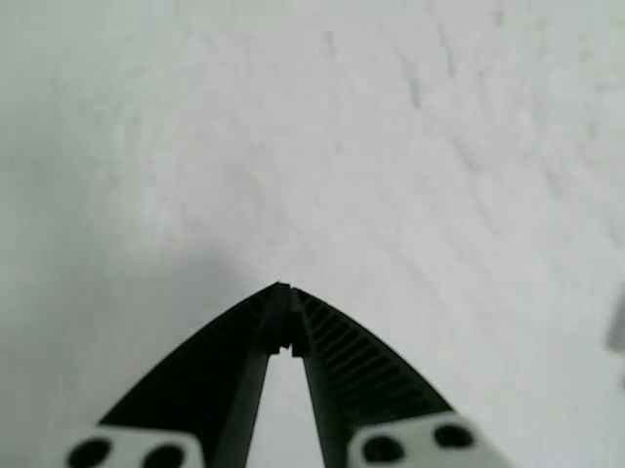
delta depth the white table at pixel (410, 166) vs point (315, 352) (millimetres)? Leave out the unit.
72

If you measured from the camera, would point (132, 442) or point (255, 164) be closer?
point (132, 442)

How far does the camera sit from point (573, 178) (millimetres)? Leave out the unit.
170

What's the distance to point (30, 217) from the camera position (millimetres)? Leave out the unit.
170

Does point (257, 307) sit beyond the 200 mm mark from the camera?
no

